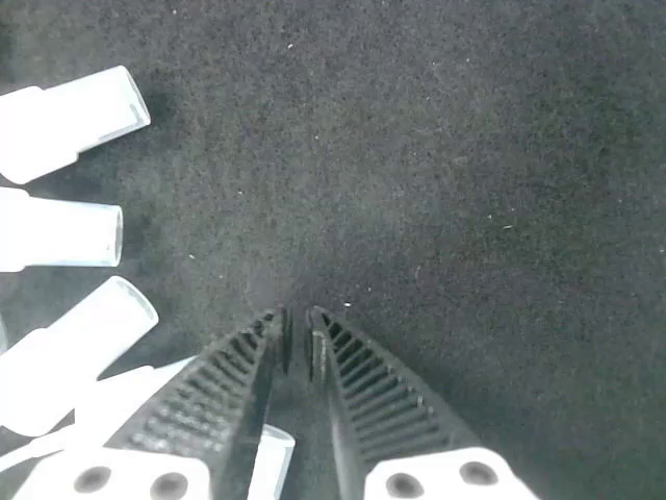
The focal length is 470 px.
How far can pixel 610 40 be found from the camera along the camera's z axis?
0.142 meters

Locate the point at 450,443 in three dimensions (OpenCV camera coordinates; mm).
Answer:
(22, 35, 83)

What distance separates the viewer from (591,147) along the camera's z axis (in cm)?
14.1

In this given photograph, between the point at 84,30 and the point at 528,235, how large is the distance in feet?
0.490

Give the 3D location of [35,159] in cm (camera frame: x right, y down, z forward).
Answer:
(-8.0, -2.3, 12.9)

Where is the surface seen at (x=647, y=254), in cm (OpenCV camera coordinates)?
(9.3, 0.3, 13.8)

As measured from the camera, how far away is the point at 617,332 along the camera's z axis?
137mm

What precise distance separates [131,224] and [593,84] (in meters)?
0.144

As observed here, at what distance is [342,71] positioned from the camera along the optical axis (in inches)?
5.68

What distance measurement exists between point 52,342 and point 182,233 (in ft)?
0.144

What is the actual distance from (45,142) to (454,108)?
117mm

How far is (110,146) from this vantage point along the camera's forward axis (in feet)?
0.473

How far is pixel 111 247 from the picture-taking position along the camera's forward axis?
5.21 inches

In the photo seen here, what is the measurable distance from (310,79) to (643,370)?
0.426 ft

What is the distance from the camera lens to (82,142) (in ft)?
0.444

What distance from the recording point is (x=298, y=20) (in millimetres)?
146

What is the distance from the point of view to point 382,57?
5.68 inches

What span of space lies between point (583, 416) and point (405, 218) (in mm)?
76
